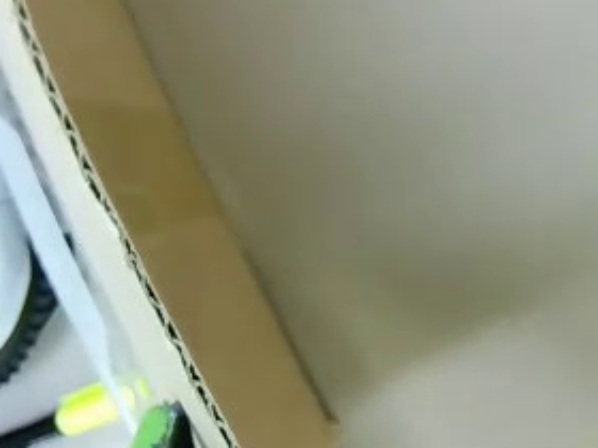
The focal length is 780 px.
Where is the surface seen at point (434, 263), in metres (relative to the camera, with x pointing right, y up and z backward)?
(0.052, -0.015, -0.294)

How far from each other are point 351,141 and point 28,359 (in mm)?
167

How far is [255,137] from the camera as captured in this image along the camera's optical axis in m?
0.313

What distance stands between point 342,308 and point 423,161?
66 mm

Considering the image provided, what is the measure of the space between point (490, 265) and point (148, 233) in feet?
0.416

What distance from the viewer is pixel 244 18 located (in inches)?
12.27

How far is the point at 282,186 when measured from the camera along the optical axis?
310mm

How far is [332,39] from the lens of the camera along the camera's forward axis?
0.987ft

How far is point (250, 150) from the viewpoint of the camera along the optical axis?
1.029 feet

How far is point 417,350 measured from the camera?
29.8 cm

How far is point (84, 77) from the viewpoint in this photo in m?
0.269

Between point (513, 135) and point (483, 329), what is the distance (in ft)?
0.247

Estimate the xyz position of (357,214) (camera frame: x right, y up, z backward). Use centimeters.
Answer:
(2.3, 0.4, -30.2)

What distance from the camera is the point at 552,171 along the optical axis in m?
0.278

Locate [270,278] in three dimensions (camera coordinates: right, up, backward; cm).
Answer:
(-1.2, -2.2, -31.5)

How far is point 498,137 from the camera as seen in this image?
28.3 centimetres

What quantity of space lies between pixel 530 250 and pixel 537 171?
1.18 inches

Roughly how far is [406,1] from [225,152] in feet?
0.313
